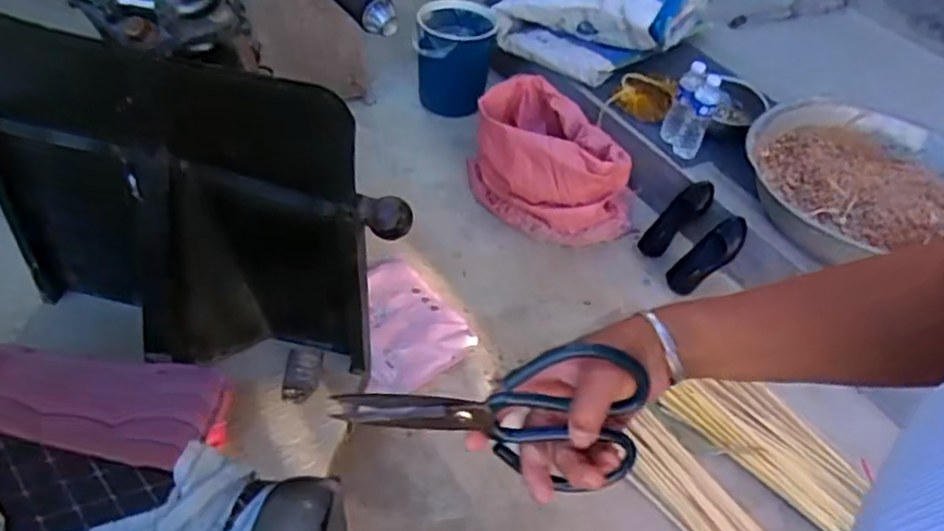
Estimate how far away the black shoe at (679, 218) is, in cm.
168.6
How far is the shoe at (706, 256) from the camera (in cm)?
165.9
